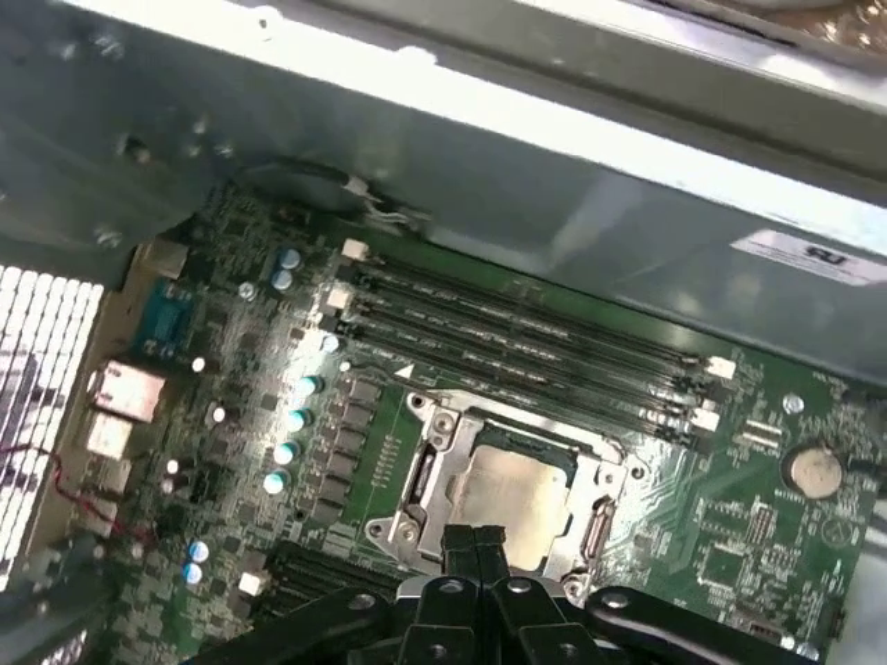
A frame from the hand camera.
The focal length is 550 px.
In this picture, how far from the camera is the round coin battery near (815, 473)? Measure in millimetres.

About 216 millimetres

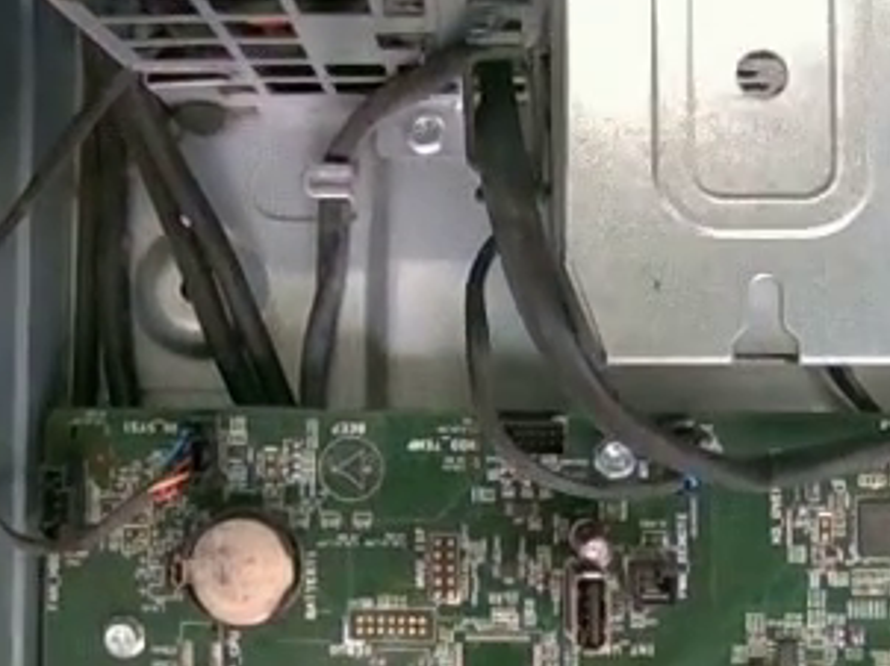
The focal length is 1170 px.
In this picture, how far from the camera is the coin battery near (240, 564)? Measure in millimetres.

About 219 millimetres

